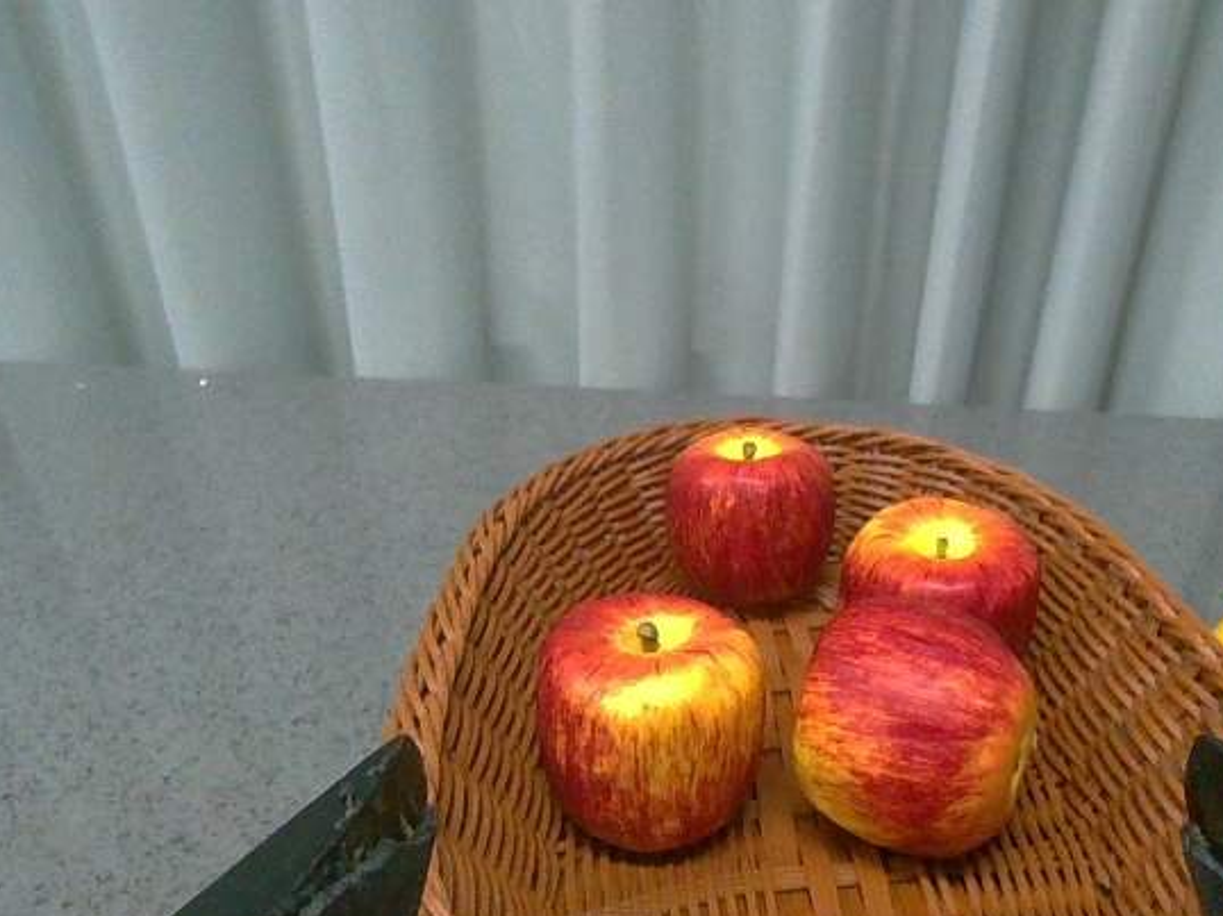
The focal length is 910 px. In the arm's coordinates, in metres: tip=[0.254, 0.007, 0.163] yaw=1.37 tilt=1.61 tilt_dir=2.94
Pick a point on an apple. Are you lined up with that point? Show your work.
Apple: pixel (919, 703)
Spot straight below the gripper: below the image
Error right in the image ≈ 0.049 m
Error up in the image ≈ 0.113 m
Image right, in the arm's axes = (cos(yaw), sin(yaw)) = (cos(1.37), sin(1.37)) = (0.199, 0.980)
Image up, in the arm's axes = (-sin(yaw), cos(yaw)) = (-0.980, 0.199)
Move = error right × image right + error up × image up = 0.049 × (0.199, 0.980) + 0.113 × (-0.980, 0.199) = (-0.101, 0.071) m
New position = tip + move = (0.254, 0.007) + (-0.101, 0.071) = (0.153, 0.078) m
Distance to move = √((-0.101)² + 0.071²) = 0.123 m
Lined up (within 0.02 m)? 0.123 ≥ 0.02, so no
